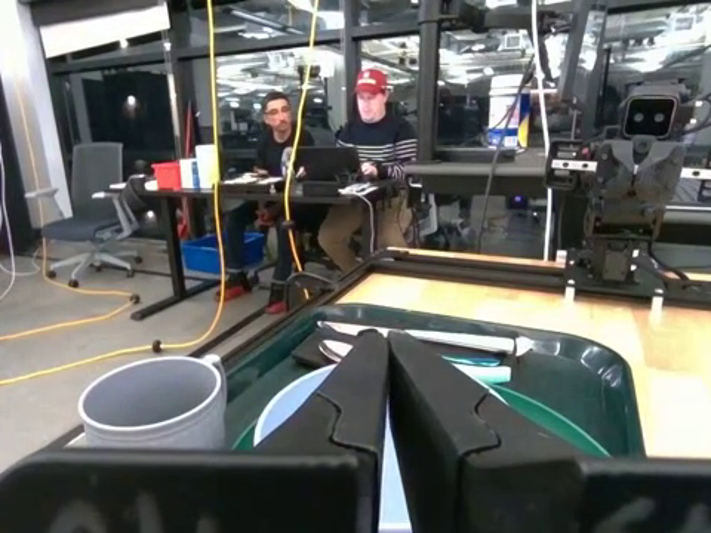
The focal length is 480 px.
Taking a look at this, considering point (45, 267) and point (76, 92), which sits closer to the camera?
point (45, 267)

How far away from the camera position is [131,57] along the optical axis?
4021mm

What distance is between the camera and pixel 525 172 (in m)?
1.04

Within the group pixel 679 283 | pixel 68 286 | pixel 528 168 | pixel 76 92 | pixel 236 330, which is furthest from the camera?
pixel 76 92

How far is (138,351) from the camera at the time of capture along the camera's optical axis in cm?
232.9

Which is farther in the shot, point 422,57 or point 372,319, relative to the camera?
point 422,57

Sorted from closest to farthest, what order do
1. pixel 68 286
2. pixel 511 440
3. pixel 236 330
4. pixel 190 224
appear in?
pixel 511 440, pixel 236 330, pixel 68 286, pixel 190 224

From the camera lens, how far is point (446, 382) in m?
0.08

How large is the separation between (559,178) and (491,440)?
2.324 feet

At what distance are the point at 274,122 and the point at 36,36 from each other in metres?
3.24

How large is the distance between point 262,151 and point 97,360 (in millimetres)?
1412

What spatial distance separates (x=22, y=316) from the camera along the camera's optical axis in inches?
110.12

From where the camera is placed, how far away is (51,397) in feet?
6.36

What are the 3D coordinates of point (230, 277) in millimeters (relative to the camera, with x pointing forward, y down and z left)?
(2870, 68, 762)

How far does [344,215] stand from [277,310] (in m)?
0.68

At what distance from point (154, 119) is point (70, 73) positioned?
1049 mm

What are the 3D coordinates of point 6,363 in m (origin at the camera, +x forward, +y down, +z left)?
(2.226, 0.476, 1.711)

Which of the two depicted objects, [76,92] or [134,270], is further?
[76,92]

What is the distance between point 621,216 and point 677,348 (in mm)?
196

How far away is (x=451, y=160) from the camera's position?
3.920 ft

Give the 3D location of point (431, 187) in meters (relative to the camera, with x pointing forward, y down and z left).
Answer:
(1.144, -0.186, -0.177)

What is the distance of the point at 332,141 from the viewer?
267.4cm

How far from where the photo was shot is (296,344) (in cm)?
55.8
